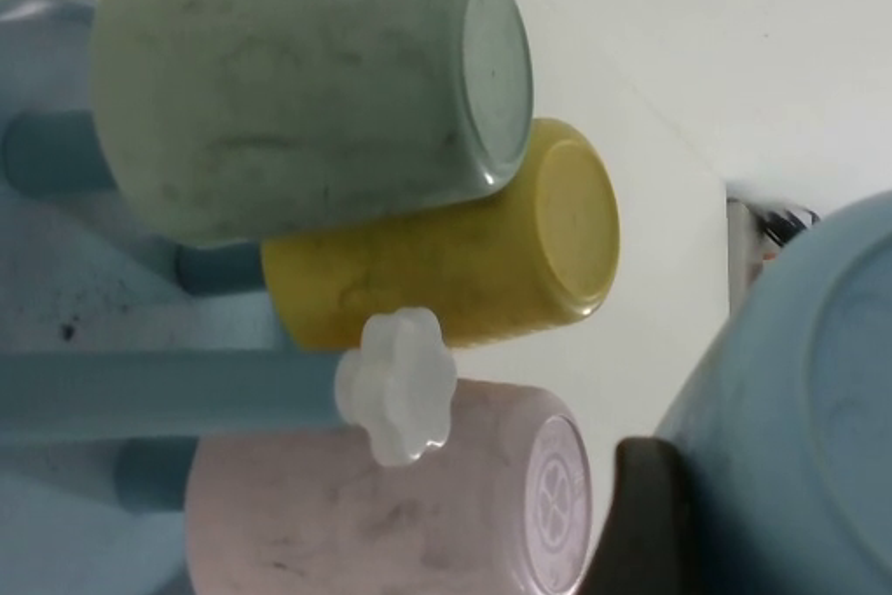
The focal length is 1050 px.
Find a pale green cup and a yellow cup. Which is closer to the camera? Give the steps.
Pale green cup: at (299, 89), depth ≈ 22.8 cm
Yellow cup: at (444, 257), depth ≈ 27.6 cm
Depths: 22.8 < 27.6
Closer: pale green cup
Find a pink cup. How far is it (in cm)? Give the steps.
Position in the image: (386, 524)
Opposite edges: (187, 537), (590, 492)
Size in pixels = √((590 − 187)² + (537 − 492)²) = 406 px
Real size ≈ 10.5 cm
Distance from the camera = focal length × real size / size in pixels = 1050 × 10.5 / 406 = 27.2 cm
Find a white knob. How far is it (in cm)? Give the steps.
Position in the image: (397, 388)
Opposite edges: (370, 320), (424, 450)
Size in pixels = √((424 − 370)² + (450 − 320)²) = 141 px
Real size ≈ 3.0 cm
Distance from the camera = focal length × real size / size in pixels = 1050 × 3.0 / 141 = 22.3 cm
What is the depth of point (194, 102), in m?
0.232
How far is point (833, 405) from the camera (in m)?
0.103
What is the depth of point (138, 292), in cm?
33.6
